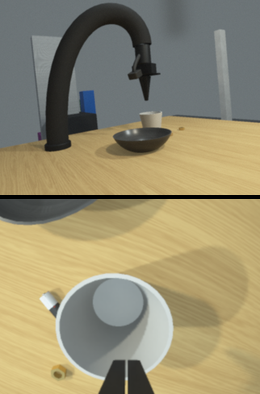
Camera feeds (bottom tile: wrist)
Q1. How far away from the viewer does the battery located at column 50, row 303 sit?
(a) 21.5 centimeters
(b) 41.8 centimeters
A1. a

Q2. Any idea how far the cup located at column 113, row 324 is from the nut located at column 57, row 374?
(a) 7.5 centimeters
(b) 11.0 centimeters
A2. b

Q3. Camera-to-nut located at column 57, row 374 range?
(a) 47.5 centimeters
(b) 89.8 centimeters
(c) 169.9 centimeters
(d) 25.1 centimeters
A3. d

